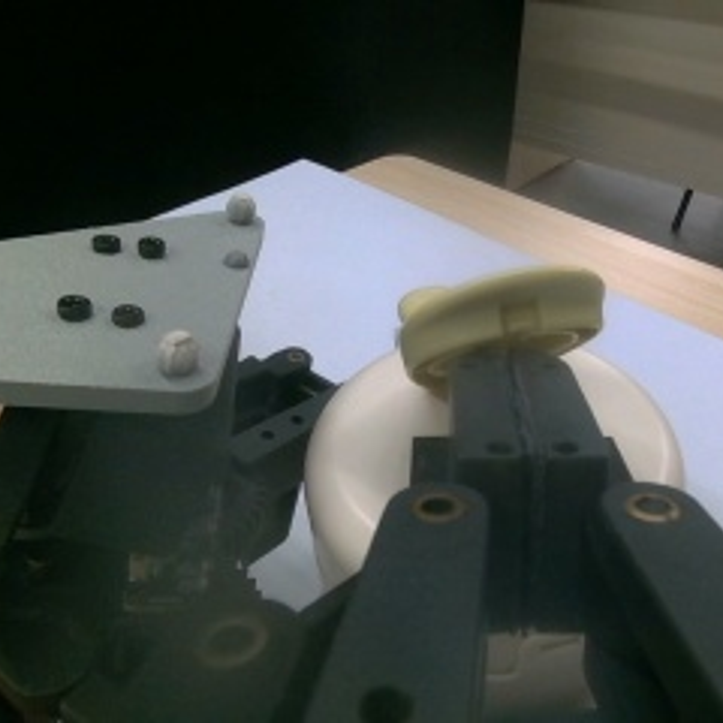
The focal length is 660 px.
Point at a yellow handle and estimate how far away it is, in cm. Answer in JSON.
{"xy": [501, 320], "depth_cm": 10.4}
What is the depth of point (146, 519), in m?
0.10
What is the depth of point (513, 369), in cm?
9.9
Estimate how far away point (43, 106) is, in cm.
63.5
